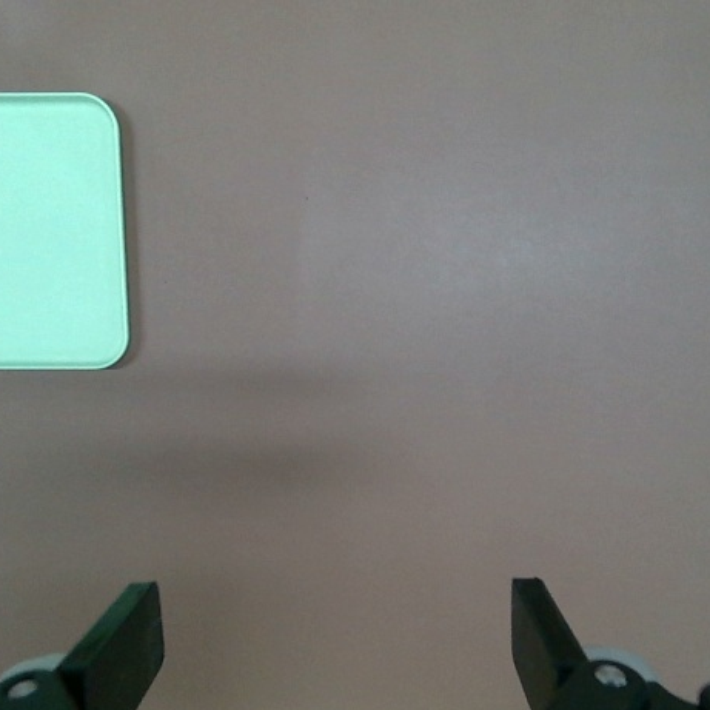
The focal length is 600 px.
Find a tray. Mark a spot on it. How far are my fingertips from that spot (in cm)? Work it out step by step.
Where the fingertips would meet: pixel (337, 589), depth ≈ 16.4 cm
Tray: pixel (5, 257), depth ≈ 58.7 cm
Forward = object depth - fingertip depth = 58.7 - 16.4 = 42.3 cm
Right of the fingertips ≈ -35.8 cm
Down from the fingertips ≈ -17.3 cm
Straight-line distance = √(forward² + right² + down²) = √(42.3² + (-35.8)² + (-17.3)²) = 58.1 cm
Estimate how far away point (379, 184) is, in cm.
57.7
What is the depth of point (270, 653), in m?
0.637
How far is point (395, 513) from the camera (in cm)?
61.6
